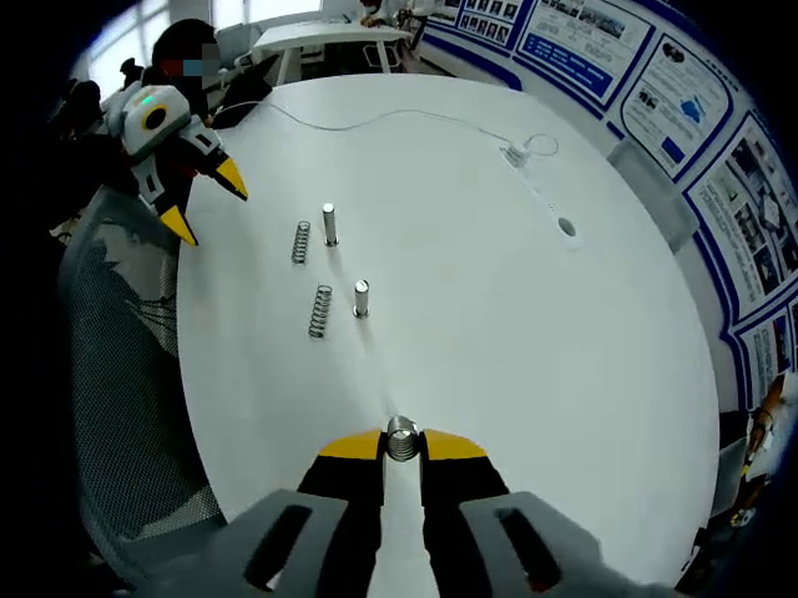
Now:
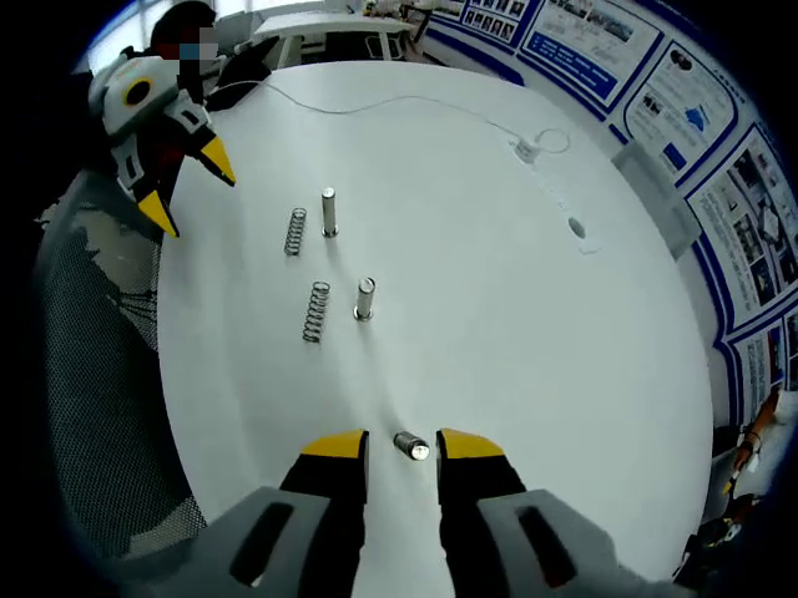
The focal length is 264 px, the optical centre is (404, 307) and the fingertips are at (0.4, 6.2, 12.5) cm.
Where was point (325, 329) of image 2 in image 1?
[329, 326]
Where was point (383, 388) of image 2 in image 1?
[382, 380]
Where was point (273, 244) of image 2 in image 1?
[281, 253]
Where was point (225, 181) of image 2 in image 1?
[238, 196]
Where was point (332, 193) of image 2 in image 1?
[331, 208]
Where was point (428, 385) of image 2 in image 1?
[423, 380]
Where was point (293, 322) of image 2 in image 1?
[300, 320]
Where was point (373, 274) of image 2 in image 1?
[368, 277]
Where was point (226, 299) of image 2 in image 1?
[240, 302]
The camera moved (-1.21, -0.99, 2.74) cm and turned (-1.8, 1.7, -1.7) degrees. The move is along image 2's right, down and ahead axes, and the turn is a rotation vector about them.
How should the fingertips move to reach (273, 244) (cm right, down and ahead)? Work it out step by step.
In image 1: (281, 253)
Lens distortion: too large to triangulate
Depth ≈ 24.3 cm
Right of the camera ≈ -13.4 cm
Down from the camera ≈ -6.5 cm
From the fingertips = (right, down, depth) − fingertips = (-13.4, -6.5, 24.3) − (0.4, 6.2, 12.5) = (-13.8, -12.7, 11.8) cm
Between the fingers? no
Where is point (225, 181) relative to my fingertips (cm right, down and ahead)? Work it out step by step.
In image 1: (238, 196)
Lens distortion: too large to triangulate
Depth ≈ 16.2 cm
Right of the camera ≈ -14.8 cm
Down from the camera ≈ -10.5 cm
From the fingertips = (right, down, depth) − fingertips = (-14.8, -10.5, 16.2) − (0.4, 6.2, 12.5) = (-15.2, -16.7, 3.7) cm
Between the fingers? no
